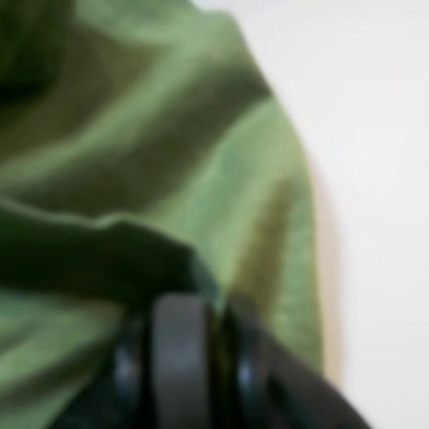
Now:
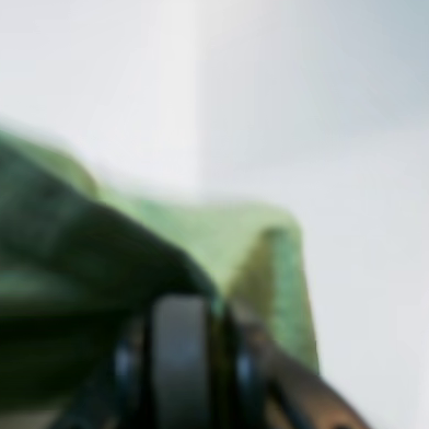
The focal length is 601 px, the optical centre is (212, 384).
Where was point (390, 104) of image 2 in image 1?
out of view
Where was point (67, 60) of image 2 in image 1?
out of view
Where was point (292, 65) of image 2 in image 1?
out of view
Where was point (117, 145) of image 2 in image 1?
out of view
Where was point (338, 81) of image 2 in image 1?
out of view
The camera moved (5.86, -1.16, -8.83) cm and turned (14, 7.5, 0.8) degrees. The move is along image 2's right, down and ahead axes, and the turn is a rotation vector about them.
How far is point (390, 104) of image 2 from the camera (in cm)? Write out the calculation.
Same point in image 1: out of view, so can't triangulate
Depth ≈ 31.9 cm
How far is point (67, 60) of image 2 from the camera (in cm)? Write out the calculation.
Same point in image 1: out of view, so can't triangulate
Depth ≈ 29.0 cm
